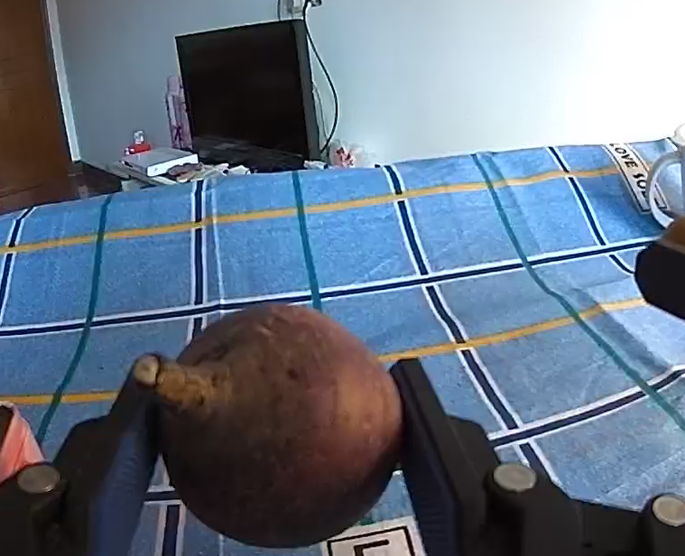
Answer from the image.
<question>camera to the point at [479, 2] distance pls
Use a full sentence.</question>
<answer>The distance from the camera to the point at [479, 2] is 122 cm.</answer>
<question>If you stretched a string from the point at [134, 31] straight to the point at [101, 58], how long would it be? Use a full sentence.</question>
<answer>In the real scene, the point at [134, 31] and the point at [101, 58] are separated by 63 cm, point to point.</answer>
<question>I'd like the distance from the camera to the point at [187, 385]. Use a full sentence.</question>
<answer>The range from the camera to the point at [187, 385] is 9 cm.</answer>
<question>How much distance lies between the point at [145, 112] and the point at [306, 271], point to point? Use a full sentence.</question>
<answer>The direct distance between the point at [145, 112] and the point at [306, 271] works out to 284 cm.</answer>
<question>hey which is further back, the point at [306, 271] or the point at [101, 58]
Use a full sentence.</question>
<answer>Ranking the point at [306, 271] and the point at [101, 58] by depth, the farther comes out as the point at [101, 58].</answer>
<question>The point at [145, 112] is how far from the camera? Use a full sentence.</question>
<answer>The z-distance from the camera to the point at [145, 112] is 285 cm.</answer>
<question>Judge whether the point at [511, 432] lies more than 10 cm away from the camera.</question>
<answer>yes</answer>
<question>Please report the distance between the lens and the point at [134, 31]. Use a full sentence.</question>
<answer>In camera coordinates, the point at [134, 31] has a depth of 263 cm.</answer>
